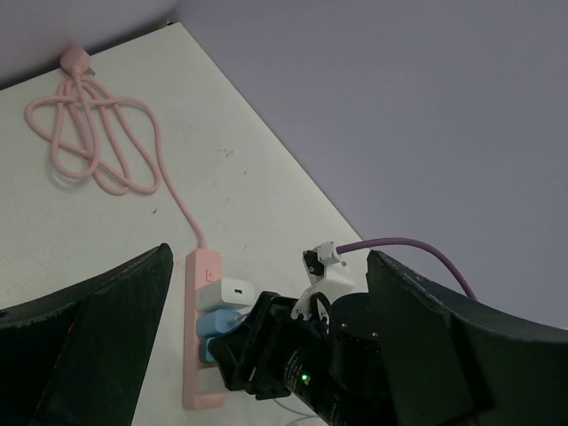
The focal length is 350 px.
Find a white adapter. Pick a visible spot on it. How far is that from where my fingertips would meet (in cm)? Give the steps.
Where the fingertips would meet: pixel (268, 256), depth ~ 14.9 cm
White adapter: pixel (225, 293), depth ~ 41.9 cm
Forward = object depth - fingertip depth = 41.9 - 14.9 = 27.0 cm
Right of the fingertips ~ -6.3 cm
Down from the fingertips ~ 7.6 cm
Straight-line distance = sqrt(forward**2 + right**2 + down**2) = sqrt(27.0**2 + (-6.3)**2 + 7.6**2) = 28.7 cm
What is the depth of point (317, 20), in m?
0.628
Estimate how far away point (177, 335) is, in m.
0.442
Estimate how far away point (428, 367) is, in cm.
8.7
